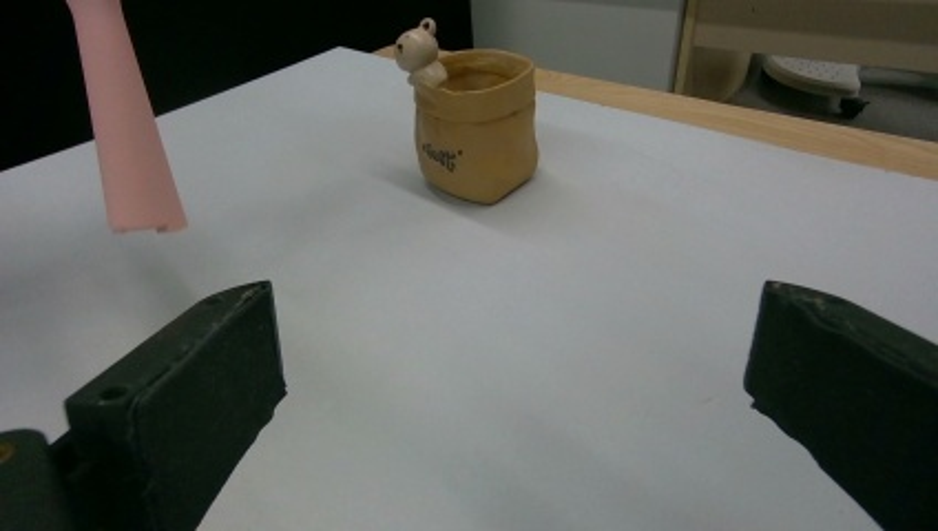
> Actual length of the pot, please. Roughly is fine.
105 millimetres.
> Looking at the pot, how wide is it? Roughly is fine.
75 millimetres.
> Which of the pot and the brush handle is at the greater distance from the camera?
The pot.
